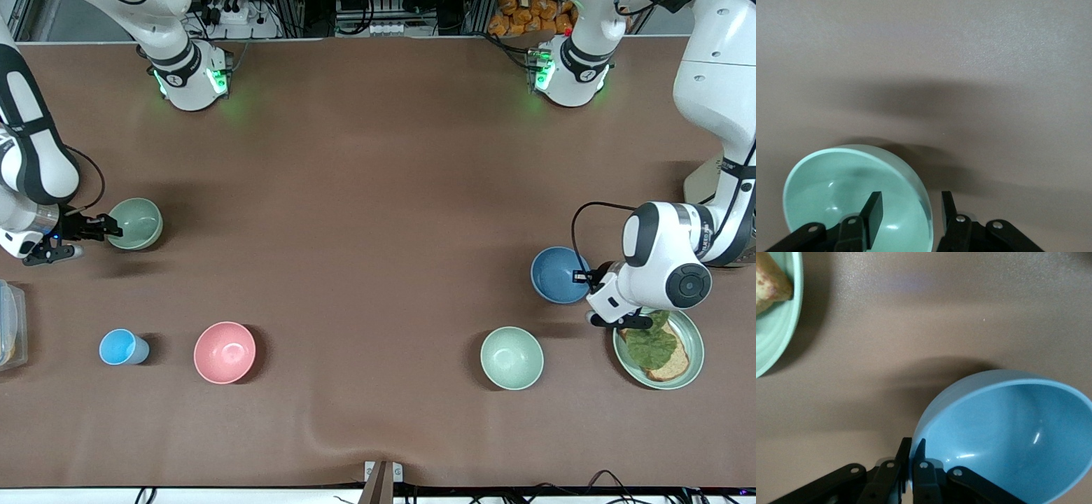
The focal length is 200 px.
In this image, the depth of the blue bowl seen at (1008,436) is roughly 175 mm.
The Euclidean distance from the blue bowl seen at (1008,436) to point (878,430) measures 120 mm.
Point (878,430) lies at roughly 198 mm from the camera.
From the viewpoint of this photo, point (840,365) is 166 mm away.
